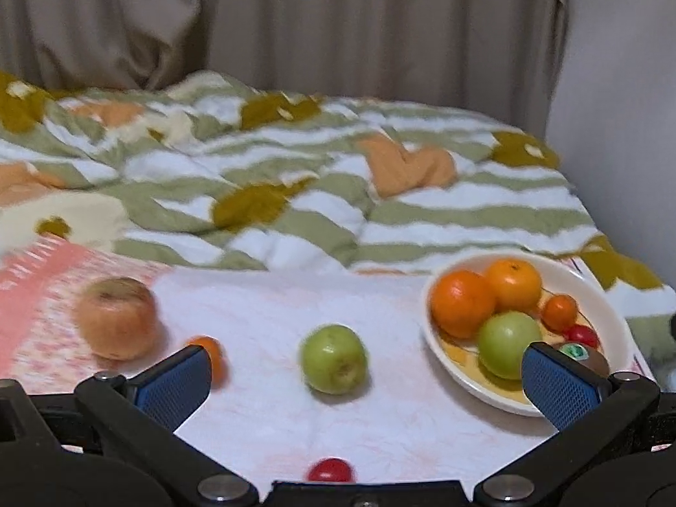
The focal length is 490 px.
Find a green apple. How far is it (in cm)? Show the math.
Position in the image: (335, 359)
Edges: (332, 324), (335, 397)
Apparent size = √((335 − 332)² + (397 − 324)²) = 73 px
Physical size ≈ 5.5 cm
Depth = focal length × physical size ÷ apparent size = 490 × 5.5 ÷ 73 = 36.9 cm
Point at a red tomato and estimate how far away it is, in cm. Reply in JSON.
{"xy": [331, 471], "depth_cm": 28.3}
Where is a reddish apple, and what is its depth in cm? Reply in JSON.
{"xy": [118, 317], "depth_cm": 33.2}
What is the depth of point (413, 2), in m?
1.338
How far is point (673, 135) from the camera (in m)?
0.870
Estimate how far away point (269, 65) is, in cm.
145.8
